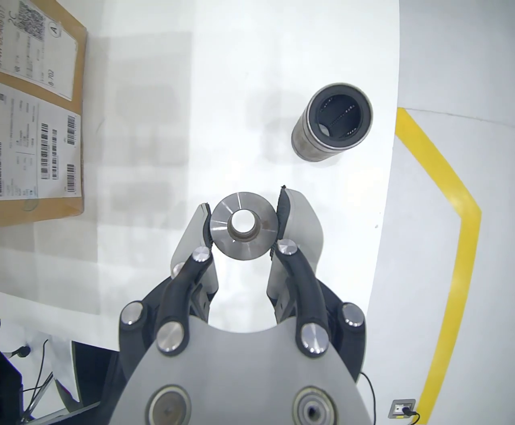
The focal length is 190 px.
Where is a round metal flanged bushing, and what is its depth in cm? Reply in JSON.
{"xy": [238, 245], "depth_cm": 11.0}
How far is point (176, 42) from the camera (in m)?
0.211
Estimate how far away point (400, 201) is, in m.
0.788
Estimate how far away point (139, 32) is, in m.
0.212
